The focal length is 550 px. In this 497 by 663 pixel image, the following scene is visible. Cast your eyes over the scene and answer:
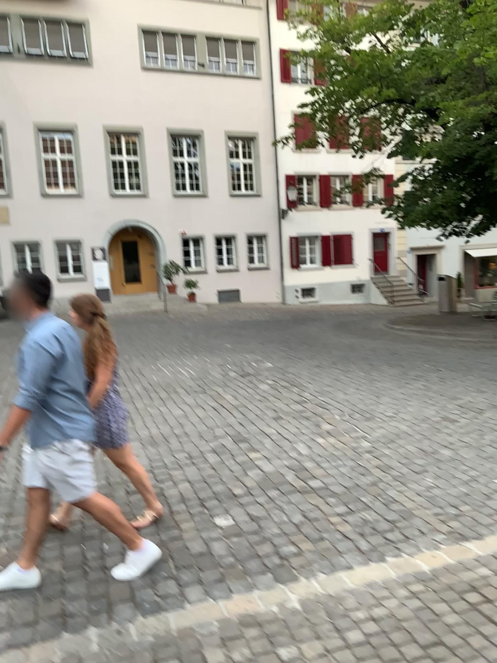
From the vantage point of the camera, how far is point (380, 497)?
4.13 metres

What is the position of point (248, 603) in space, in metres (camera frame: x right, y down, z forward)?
(-0.01, 1.46, 2.95)

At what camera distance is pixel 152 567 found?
328cm

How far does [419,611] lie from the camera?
9.30ft

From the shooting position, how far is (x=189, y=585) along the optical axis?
3.14 meters

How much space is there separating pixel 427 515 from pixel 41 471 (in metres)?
2.56

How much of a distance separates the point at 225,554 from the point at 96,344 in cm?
156

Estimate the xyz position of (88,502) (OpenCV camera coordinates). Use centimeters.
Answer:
(-93, 99, 317)

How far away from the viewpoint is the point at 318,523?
378 centimetres

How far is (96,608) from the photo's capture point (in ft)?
9.69

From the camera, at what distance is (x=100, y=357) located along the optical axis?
3.58 meters

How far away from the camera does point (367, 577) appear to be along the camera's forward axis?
10.3 feet

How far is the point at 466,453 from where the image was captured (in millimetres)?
4918

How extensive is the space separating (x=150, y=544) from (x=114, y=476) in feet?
4.09

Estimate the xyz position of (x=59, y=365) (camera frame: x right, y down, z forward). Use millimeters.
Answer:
(-989, 185, 2877)
